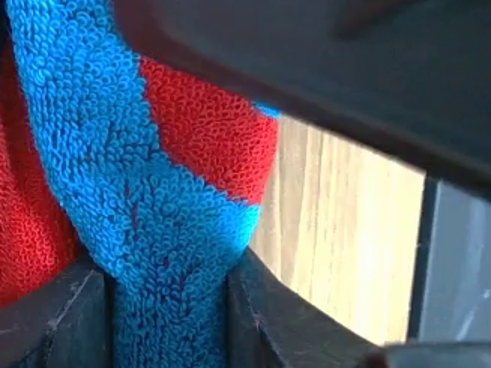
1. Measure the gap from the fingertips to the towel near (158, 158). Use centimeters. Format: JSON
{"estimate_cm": 4.7}
